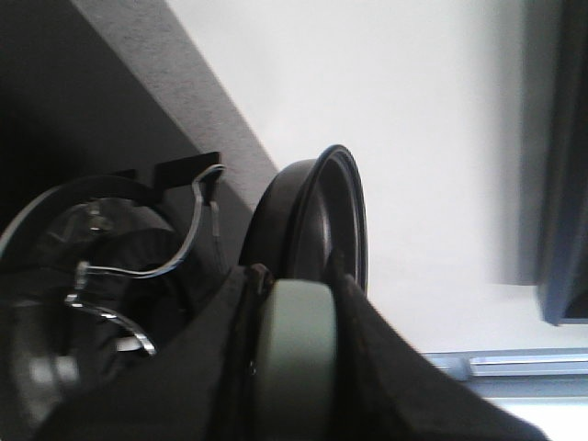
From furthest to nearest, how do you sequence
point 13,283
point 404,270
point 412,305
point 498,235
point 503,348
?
point 503,348 > point 412,305 > point 404,270 > point 498,235 > point 13,283

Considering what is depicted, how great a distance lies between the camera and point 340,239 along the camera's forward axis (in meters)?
0.251

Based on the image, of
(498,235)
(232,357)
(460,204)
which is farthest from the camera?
(498,235)

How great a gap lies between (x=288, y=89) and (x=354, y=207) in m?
0.252

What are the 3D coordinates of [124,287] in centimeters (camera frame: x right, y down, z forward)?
(-9.0, 4.6, 23.8)

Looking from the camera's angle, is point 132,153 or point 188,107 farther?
point 188,107

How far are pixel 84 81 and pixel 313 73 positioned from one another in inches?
8.88

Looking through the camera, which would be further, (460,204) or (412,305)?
(412,305)

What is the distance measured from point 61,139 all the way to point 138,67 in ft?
0.346

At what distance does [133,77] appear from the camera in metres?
0.333

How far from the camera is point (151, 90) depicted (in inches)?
13.81

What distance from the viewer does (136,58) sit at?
1.123 ft

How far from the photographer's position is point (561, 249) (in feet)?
1.849

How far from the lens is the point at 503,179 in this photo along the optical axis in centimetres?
55.2

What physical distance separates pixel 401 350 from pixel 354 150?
0.470m

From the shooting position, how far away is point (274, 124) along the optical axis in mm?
514

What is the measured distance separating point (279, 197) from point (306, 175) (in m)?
0.014

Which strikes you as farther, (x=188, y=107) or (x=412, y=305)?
(x=412, y=305)

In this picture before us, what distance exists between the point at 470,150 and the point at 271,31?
0.860 feet

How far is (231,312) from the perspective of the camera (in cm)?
8.9

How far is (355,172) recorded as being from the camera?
240 mm

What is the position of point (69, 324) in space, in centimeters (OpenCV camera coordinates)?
(-10.6, 5.9, 21.4)

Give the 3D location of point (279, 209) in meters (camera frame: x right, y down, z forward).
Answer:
(-0.005, 0.003, 0.155)
